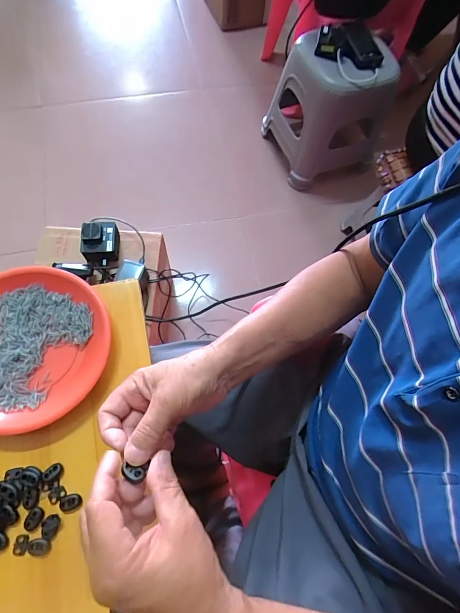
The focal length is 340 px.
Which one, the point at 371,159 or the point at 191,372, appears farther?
the point at 371,159

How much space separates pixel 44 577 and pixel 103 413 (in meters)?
0.19

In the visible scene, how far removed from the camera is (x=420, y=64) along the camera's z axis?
1282 mm

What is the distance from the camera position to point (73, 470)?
1.231 ft

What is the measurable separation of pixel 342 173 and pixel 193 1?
133.7 cm

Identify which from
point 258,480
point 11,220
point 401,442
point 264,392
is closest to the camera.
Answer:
point 401,442

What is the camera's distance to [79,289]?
16.74 inches

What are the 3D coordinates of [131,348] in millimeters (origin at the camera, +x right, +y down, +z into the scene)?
(-129, 55, 444)

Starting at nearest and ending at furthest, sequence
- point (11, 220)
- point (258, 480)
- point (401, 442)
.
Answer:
point (401, 442), point (258, 480), point (11, 220)

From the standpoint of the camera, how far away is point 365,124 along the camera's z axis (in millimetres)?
981

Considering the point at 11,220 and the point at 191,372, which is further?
the point at 11,220

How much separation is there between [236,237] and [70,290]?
0.74 meters

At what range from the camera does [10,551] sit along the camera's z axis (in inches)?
13.52

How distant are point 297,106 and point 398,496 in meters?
1.32

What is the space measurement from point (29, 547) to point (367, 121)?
1168mm

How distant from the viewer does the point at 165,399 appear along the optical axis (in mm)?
293

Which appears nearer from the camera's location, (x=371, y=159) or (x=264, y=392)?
(x=264, y=392)

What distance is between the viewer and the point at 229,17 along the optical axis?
4.213 ft

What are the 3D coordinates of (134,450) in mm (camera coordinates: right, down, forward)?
(-82, 123, 289)

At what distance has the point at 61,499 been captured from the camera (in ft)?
1.19

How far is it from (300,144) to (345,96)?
170 millimetres

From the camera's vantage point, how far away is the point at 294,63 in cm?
99.8

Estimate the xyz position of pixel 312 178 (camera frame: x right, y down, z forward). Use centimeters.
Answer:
(27.5, -42.4, 112.4)
